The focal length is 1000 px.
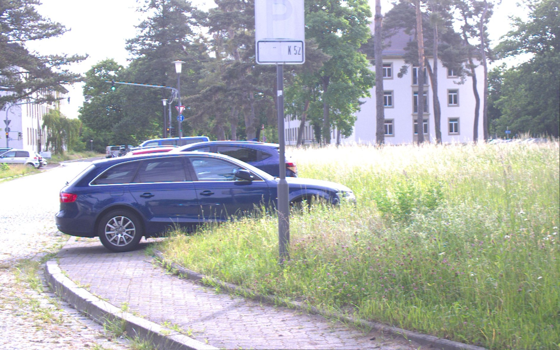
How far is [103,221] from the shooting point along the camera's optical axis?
1483 centimetres

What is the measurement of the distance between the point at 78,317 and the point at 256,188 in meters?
5.79

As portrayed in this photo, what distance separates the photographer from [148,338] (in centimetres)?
802

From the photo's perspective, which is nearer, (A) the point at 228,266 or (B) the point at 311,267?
(B) the point at 311,267

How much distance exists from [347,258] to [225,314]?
1286 mm

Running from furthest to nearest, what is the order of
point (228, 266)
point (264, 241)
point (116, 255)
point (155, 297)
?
point (116, 255), point (264, 241), point (228, 266), point (155, 297)

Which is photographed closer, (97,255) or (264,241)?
(264,241)

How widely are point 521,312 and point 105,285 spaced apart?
5099 millimetres

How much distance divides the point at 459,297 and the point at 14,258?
28.4ft

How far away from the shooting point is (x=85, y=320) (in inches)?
359

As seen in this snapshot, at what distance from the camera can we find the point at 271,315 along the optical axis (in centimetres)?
862

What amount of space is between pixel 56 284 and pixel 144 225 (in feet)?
10.7

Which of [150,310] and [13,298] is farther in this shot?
[13,298]

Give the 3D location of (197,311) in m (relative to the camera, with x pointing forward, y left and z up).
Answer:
(9.10, 0.73, -1.26)

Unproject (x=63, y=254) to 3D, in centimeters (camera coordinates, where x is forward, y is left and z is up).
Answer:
(1507, 323, -124)

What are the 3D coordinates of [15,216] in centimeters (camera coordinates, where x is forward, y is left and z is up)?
(2206, 579, -99)

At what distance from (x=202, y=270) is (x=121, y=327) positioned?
8.43 feet

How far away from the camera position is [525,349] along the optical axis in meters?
6.65

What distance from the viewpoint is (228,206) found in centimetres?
1482

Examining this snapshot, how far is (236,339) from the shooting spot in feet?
25.4

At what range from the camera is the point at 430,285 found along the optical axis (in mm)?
7923

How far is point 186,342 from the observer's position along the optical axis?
763cm

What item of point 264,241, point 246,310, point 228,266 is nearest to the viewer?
point 246,310
